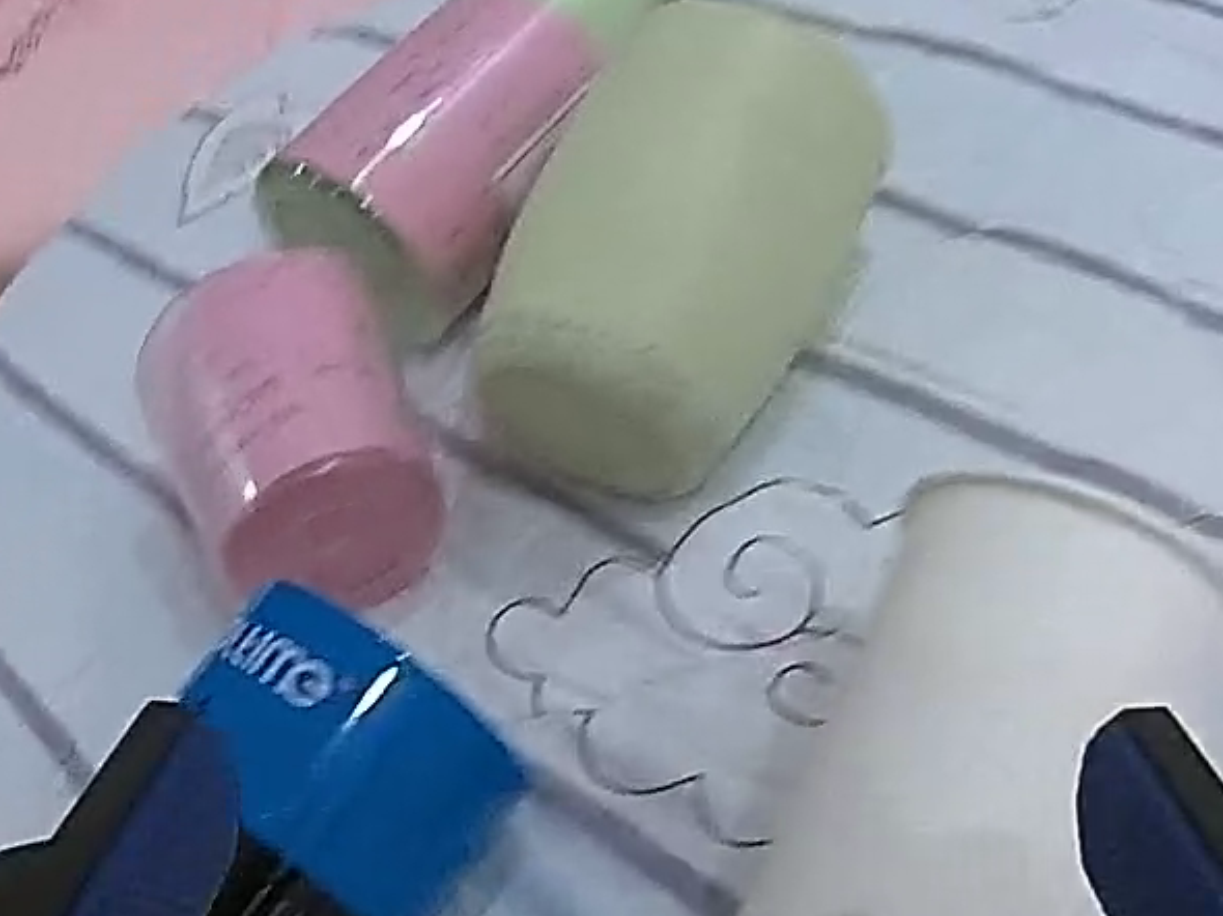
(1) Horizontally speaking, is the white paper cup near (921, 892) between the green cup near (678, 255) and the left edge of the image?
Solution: no
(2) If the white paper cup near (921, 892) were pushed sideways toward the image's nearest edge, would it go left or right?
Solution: right
